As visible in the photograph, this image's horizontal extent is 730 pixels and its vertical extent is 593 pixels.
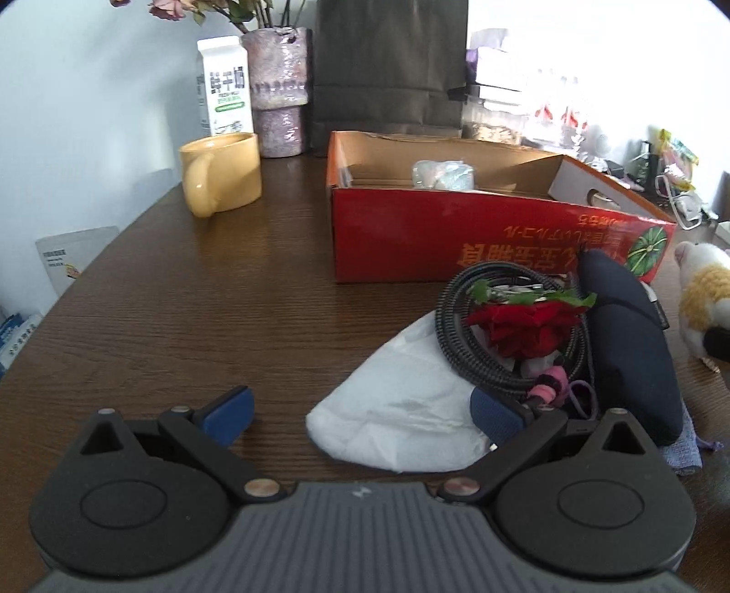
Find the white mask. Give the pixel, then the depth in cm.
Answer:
[402, 410], 13.9 cm

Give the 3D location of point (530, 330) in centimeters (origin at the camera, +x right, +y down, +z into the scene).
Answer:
(8.2, 1.3, 15.2)

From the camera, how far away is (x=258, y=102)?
479mm

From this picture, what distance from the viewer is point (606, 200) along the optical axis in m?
0.324

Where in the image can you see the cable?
(461,337)

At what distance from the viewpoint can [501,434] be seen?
4.21 inches

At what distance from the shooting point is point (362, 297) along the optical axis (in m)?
0.232

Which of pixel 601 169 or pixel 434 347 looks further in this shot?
pixel 601 169

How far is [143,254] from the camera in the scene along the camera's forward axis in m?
0.284

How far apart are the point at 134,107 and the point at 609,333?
897mm

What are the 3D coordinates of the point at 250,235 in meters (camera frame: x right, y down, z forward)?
(-0.108, -0.066, 0.310)

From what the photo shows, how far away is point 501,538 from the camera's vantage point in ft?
0.144

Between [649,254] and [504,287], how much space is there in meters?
0.204

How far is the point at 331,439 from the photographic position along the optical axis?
0.449ft

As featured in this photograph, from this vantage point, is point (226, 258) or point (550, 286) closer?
point (550, 286)

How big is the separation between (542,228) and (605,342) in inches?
4.21

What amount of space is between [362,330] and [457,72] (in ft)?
1.649

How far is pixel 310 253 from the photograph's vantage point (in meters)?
0.280

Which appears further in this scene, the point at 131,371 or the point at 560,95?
the point at 560,95
